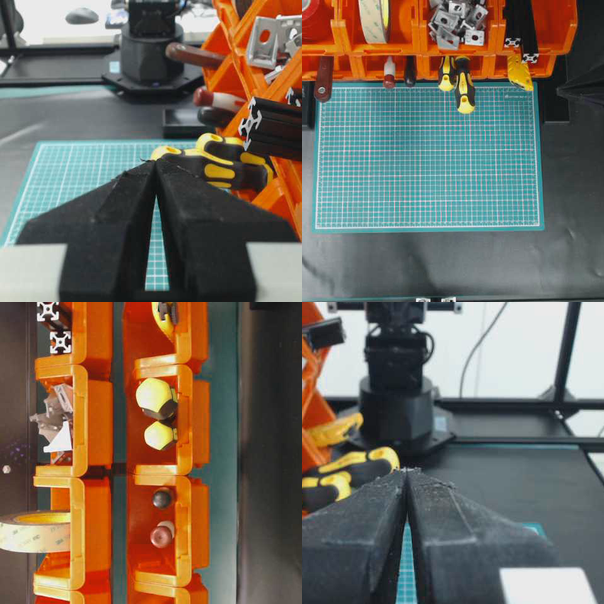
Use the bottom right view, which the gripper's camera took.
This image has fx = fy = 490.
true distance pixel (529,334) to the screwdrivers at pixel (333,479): 1.75 meters.
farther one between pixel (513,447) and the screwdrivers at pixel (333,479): Pixel (513,447).
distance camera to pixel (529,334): 2.01 meters.
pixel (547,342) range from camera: 2.05 meters.
